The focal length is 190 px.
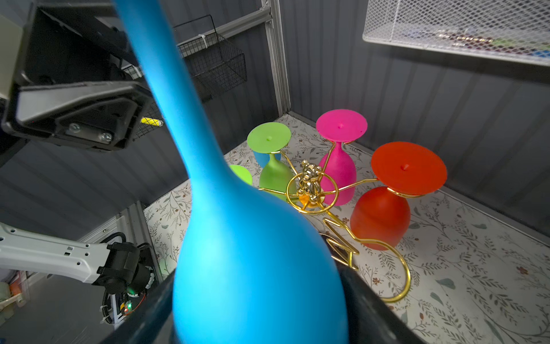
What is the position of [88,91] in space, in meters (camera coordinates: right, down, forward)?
(-0.109, -0.044, 0.119)

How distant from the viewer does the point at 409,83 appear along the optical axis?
19.12 inches

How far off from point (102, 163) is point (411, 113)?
0.919m

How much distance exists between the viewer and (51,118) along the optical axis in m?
0.125

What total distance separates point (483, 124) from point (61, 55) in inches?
26.68

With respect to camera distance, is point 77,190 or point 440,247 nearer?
point 440,247

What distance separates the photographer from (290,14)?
2.152ft

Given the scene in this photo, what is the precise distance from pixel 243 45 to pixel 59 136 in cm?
69.4

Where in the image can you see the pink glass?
(339,170)

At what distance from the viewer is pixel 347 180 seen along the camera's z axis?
1.165 feet

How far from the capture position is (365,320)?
7.1 centimetres

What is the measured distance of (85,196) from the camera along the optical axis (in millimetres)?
624

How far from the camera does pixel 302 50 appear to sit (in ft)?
2.295

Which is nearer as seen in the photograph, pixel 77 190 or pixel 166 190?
pixel 77 190

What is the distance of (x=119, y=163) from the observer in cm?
63.9

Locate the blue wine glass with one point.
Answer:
[255,268]

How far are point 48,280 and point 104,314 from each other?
0.279 meters

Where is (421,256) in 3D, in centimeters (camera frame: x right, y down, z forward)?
(35.1, 18.7, 43.1)

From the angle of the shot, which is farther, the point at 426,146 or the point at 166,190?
the point at 166,190
